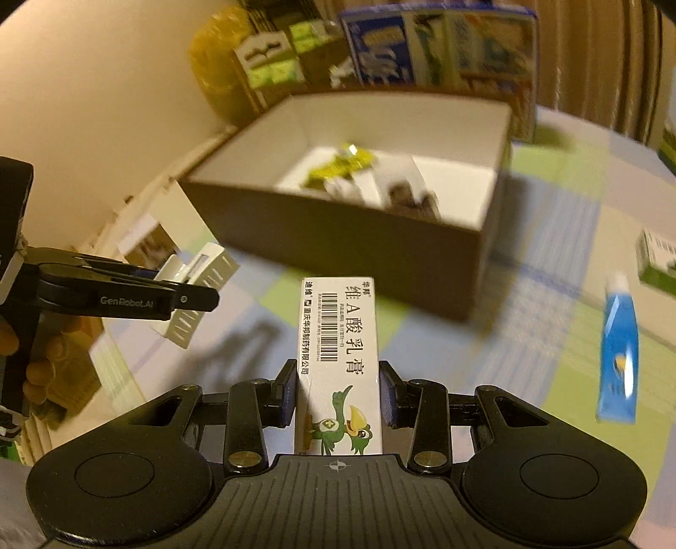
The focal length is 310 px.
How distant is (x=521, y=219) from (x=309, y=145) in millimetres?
374

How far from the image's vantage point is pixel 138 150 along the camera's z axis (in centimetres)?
128.1

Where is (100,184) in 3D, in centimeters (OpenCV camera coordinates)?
(-120.0, -54.2, 120.1)

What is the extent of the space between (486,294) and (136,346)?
16.36 inches

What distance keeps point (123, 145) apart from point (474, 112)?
1614mm

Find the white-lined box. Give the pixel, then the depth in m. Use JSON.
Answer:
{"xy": [380, 236], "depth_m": 0.230}

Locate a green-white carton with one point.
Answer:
[659,262]

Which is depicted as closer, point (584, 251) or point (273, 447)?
point (273, 447)

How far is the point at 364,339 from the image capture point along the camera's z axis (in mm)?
135

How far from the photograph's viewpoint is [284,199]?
0.255m

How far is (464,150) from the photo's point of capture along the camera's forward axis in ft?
1.237

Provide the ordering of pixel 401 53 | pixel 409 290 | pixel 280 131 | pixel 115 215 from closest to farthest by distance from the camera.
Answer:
pixel 409 290 → pixel 401 53 → pixel 280 131 → pixel 115 215

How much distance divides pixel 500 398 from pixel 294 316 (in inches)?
10.03

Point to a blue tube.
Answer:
(619,359)

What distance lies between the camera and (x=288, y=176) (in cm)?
48.2

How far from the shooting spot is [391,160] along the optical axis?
441 mm

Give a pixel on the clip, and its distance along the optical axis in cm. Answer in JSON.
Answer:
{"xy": [214, 269], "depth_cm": 23.6}

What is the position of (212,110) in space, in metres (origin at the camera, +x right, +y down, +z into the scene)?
(-0.701, -1.019, 1.466)

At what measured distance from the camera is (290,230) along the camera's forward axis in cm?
29.3

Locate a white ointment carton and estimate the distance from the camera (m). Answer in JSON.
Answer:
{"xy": [340, 362], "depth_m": 0.129}

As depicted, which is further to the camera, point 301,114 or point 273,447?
point 301,114

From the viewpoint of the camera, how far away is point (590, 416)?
0.181 metres
